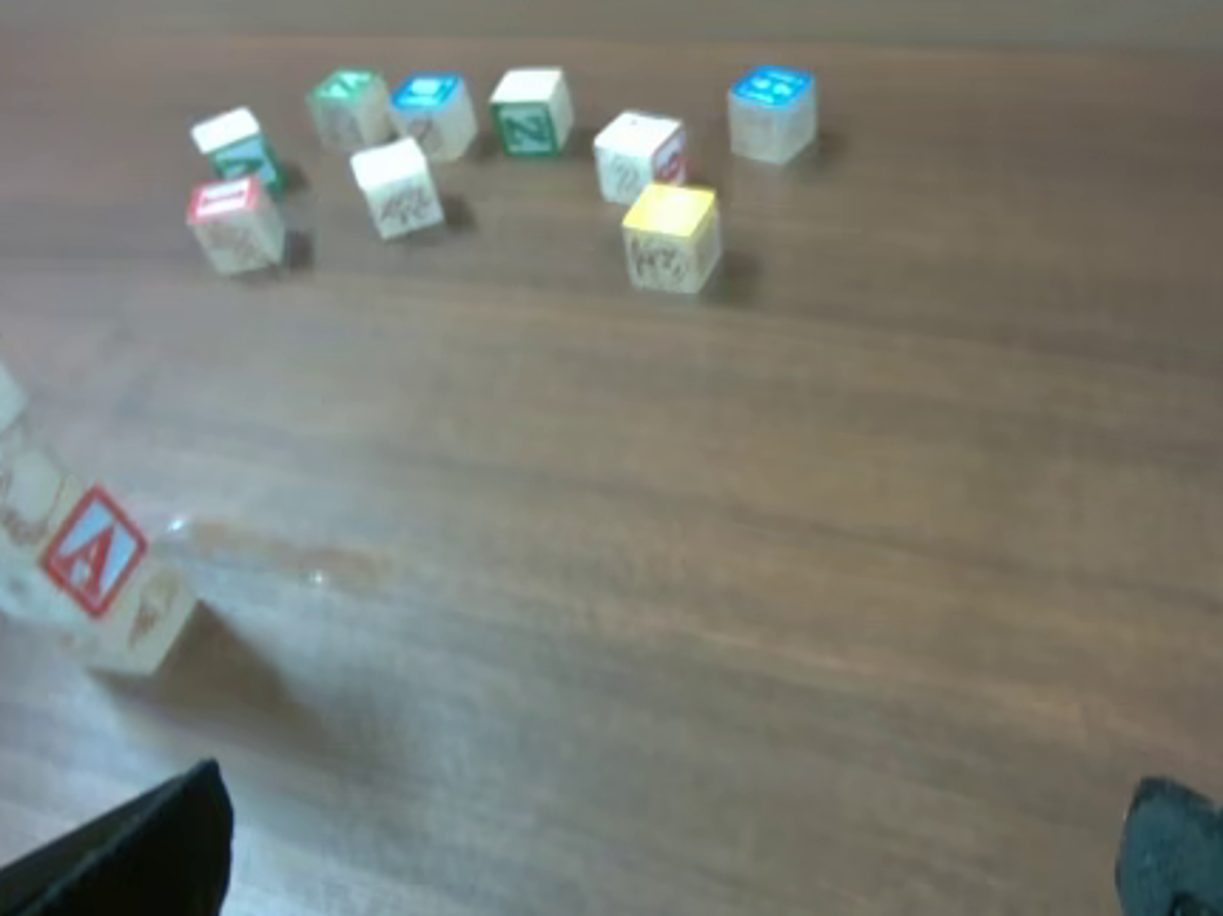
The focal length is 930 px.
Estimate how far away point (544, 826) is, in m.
0.242
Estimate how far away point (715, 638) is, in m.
0.273
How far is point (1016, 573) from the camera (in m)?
0.275
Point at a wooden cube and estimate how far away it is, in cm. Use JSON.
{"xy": [669, 231], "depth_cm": 35.8}
